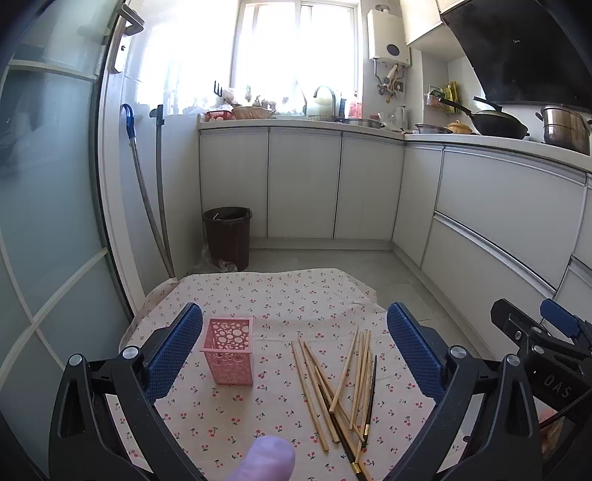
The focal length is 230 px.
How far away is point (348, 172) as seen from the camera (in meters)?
1.23

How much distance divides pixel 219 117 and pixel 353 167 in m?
0.83

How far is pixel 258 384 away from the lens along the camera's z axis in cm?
32.9

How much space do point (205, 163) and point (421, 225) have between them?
1.23 m

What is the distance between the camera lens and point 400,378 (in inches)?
13.11

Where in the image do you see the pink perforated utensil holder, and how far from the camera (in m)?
(228, 352), 0.280 m

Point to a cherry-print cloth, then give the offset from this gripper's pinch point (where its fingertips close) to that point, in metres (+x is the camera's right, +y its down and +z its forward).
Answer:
(281, 296), offset (-0.036, 0.103, 0.431)

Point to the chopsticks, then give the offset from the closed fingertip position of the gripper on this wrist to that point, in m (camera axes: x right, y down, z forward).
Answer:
[340, 385], offset (0.074, 0.207, 0.193)

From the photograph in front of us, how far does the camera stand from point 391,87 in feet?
4.67

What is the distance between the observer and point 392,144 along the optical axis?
1169 mm

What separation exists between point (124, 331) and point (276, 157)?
107.4 cm

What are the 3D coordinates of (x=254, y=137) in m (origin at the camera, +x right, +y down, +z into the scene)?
(-0.227, -0.559, 1.130)

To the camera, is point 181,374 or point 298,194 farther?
point 298,194

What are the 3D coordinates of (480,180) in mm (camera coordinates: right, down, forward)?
(683, -228, 617)

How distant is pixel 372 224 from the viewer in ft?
4.48

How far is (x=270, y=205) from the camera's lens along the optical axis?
50.63 inches

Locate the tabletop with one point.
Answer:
(237, 292)

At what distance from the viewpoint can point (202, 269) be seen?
3.416ft

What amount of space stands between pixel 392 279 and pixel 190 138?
130.2 centimetres

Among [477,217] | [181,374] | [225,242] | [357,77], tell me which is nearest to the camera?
[181,374]

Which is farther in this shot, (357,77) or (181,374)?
(357,77)
